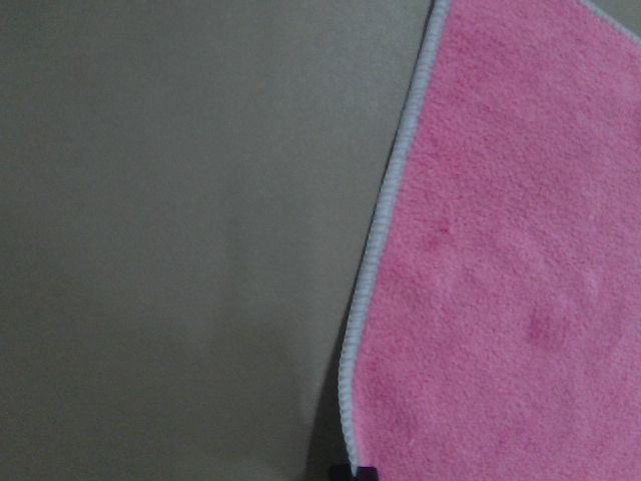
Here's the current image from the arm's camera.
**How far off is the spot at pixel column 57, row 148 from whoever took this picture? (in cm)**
Around 14.1 cm.

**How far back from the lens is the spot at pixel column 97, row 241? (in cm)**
Around 14.4 cm.

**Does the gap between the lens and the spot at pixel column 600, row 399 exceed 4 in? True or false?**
True.

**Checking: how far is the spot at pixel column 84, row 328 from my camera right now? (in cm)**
Around 14.2 cm.

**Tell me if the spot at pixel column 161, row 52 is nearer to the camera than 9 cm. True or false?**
False.

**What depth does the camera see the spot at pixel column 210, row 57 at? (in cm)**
Around 15.9 cm.

